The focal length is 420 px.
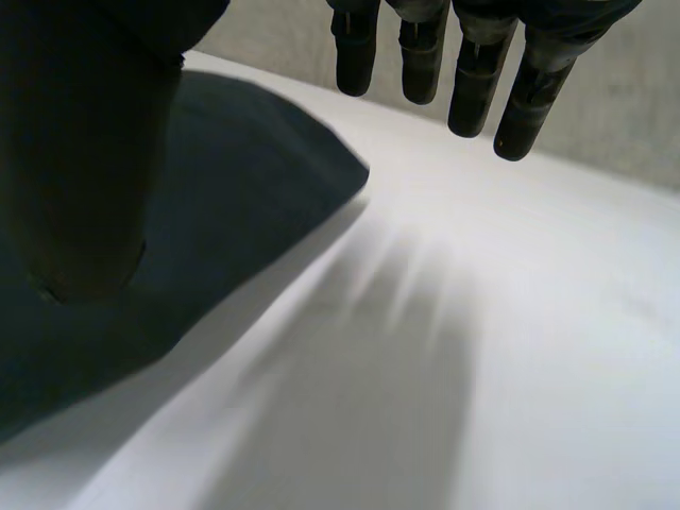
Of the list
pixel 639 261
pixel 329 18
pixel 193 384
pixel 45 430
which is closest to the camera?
pixel 45 430

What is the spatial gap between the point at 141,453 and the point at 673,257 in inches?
20.06

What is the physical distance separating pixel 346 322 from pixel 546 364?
11.6 cm

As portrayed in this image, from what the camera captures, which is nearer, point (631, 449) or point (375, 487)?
point (375, 487)

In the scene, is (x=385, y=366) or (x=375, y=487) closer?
(x=375, y=487)

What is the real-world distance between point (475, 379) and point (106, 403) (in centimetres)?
16.6

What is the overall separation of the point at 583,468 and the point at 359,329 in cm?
11.7

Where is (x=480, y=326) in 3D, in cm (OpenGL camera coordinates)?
(8.6, -4.5, -24.9)

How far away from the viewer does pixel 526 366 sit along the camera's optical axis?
0.229 meters

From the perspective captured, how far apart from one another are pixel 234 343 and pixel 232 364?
13 mm

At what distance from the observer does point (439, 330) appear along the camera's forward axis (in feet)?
0.774

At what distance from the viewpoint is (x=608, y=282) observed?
13.41 inches

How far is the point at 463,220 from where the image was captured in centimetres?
37.3

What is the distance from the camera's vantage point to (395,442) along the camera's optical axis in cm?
17.1

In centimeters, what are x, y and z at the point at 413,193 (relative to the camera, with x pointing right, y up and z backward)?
(7.3, 5.4, -39.6)

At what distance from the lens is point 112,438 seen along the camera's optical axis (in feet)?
0.476

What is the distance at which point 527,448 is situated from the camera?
0.603 ft

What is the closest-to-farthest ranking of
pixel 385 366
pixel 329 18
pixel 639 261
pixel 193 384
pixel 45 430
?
pixel 45 430 → pixel 193 384 → pixel 385 366 → pixel 639 261 → pixel 329 18

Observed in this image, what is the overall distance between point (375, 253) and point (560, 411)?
0.465 feet

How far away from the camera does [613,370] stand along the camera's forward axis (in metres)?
0.245

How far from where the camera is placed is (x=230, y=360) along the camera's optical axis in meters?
0.185

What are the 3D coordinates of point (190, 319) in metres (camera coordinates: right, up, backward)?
(-0.069, -0.032, -0.199)
